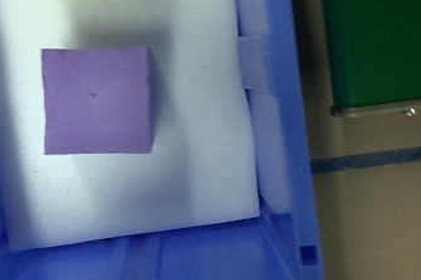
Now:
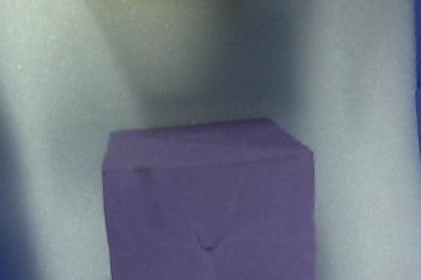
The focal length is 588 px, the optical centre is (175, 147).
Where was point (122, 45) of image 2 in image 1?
[68, 2]
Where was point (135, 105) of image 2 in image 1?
[74, 37]
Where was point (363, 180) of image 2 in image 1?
[206, 87]
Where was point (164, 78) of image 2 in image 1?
[91, 22]
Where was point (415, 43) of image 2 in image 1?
[234, 8]
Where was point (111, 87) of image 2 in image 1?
[61, 26]
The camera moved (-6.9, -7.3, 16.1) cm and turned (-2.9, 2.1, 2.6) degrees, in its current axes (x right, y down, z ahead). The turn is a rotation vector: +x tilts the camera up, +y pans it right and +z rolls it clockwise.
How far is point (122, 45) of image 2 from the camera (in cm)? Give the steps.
Match in image 1: (68, 2)
Lens distortion: small
Without the rotation = (68, 2) rotated by (2.9, -2.1, -2.6) degrees = (37, -26)
Parallax in x = 37 - 122 = -85 px
Pixels from centre = 37 - 175 = -138 px
Depth = (focal length × move right - pixels from centre × move ahead) / parallax = (588 × (-6.9) - (-138) × 16.1) / (-85) = (-4057.2 - (-2221.8)) / (-85) = -1835.4 / (-85) = 21.6 cm
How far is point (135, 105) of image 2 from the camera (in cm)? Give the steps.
Match in image 1: (74, 37)
Lens distortion: small
Without the rotation = (74, 37) rotated by (2.9, -2.1, -2.6) degrees = (45, 10)
Parallax in y = 10 - 105 = -95 px
Pixels from centre = 10 - 147 = -137 px
Depth = (focal length × move down - pixels from centre × move ahead) / parallax = (588 × (-7.3) - (-137) × 16.1) / (-95) = (-4292.4 - (-2205.7)) / (-95) = -2086.7 / (-95) = 22.0 cm
